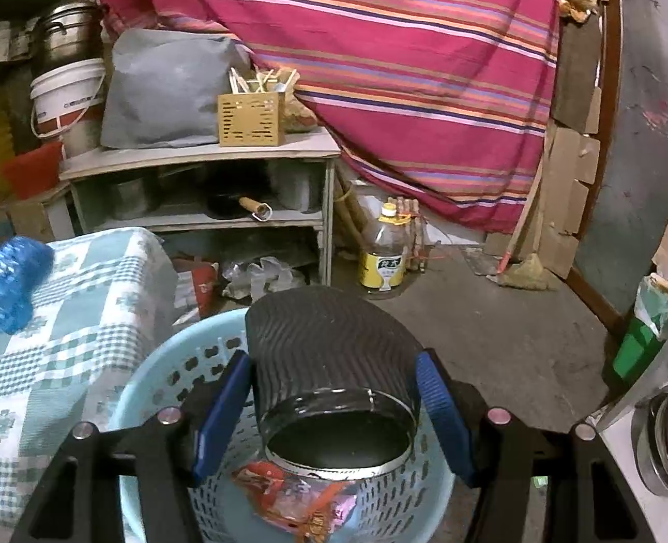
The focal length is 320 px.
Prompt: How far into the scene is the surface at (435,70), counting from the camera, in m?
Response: about 0.897m

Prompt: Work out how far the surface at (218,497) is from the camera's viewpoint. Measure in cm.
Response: about 28.2cm

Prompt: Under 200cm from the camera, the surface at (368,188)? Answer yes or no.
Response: yes

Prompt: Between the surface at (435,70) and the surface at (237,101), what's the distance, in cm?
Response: about 69.8cm

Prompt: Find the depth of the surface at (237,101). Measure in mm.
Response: about 639mm

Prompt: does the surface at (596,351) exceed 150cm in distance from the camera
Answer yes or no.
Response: no

